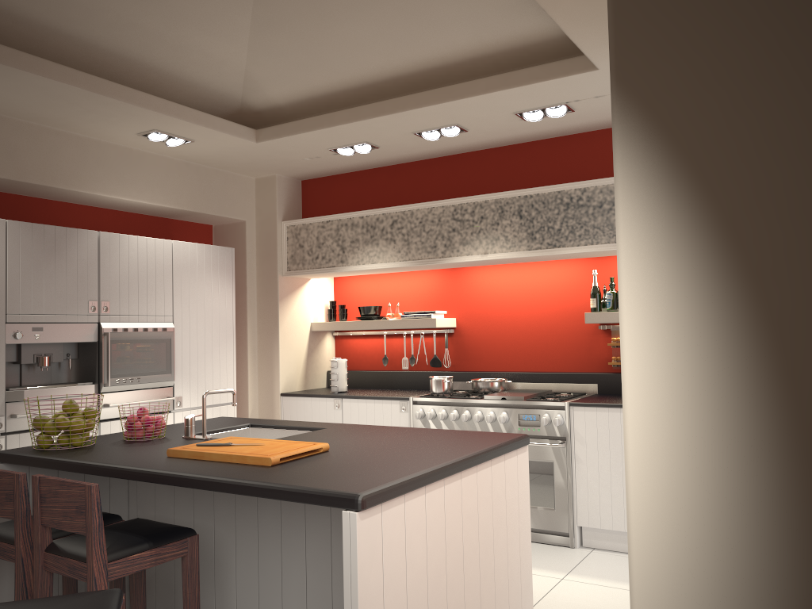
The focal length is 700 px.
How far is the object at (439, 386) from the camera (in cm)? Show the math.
Opposite edges: (429, 385), (453, 385)
Physical size ≈ 18.9 cm
Size in pixels = 453 − 429 = 24 px
Depth = focal length × physical size / size in pixels = 700 × 18.9 / 24 = 551.2 cm
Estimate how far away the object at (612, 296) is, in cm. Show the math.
Opposite edges: (612, 276), (611, 311)
Physical size ≈ 26.1 cm
Size in pixels = √((612 − 611)² + (311 − 276)²) = 35 px
Depth = focal length × physical size / size in pixels = 700 × 26.1 / 35 = 522.0 cm
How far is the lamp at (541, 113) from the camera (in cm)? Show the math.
Opposite edges: (521, 118), (572, 108)
Physical size ≈ 35.2 cm
Size in pixels = √((572 − 521)² + (118 − 108)²) = 52 px
Depth = focal length × physical size / size in pixels = 700 × 35.2 / 52 = 473.8 cm
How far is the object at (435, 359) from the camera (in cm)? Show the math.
Opposite edges: (433, 333), (439, 367)
Physical size ≈ 32.2 cm
Size in pixels = √((439 − 433)² + (367 − 333)²) = 35 px
Depth = focal length × physical size / size in pixels = 700 × 32.2 / 35 = 644.0 cm
